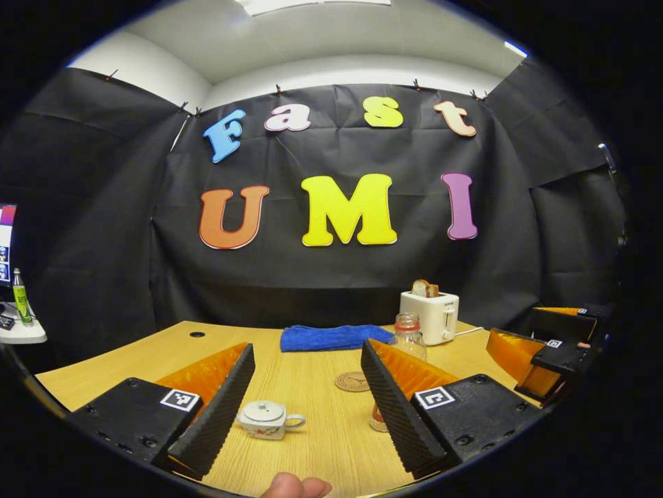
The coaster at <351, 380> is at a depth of 36.1 cm.
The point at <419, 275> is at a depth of 70.0 cm.
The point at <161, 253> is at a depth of 69.7 cm.
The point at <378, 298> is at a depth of 69.9 cm.
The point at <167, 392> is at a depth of 5.1 cm.
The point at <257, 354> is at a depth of 47.0 cm.
